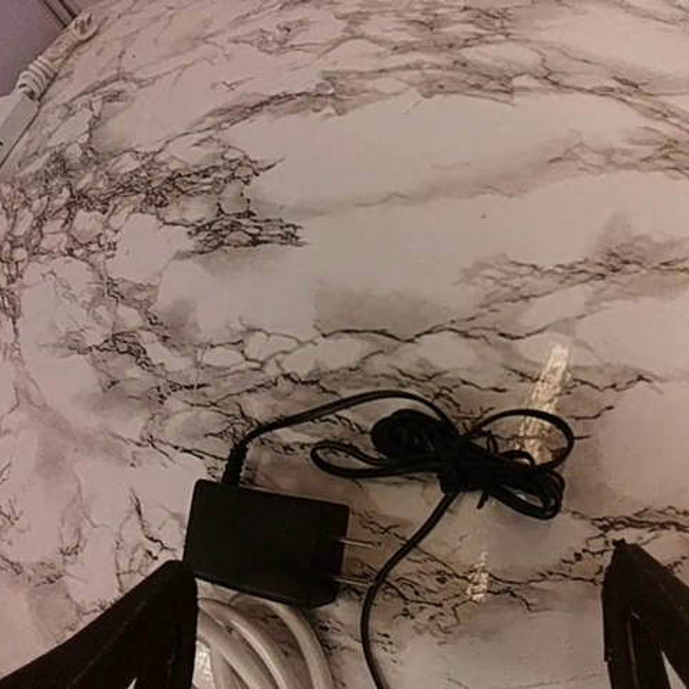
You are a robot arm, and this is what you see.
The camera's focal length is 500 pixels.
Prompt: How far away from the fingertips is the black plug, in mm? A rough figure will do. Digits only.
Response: 60

